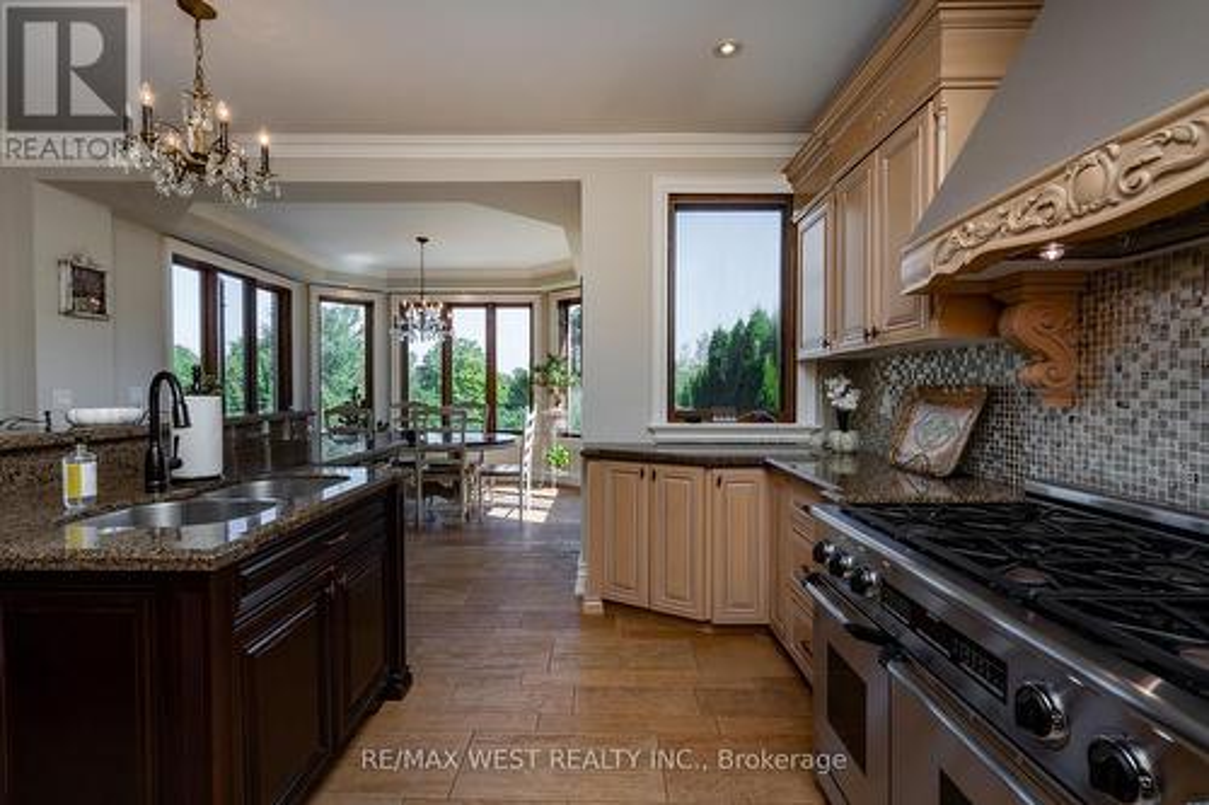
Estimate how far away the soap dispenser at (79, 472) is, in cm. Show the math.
Endpoints: (78, 442), (80, 510)
Physical size ≈ 18.8 cm
Size in the image = √((80 − 78)² + (510 − 442)²) = 68 px
Focal length ≈ 620 px
Depth = focal length × physical size / size in the image = 620 × 18.8 / 68 = 171.4 cm
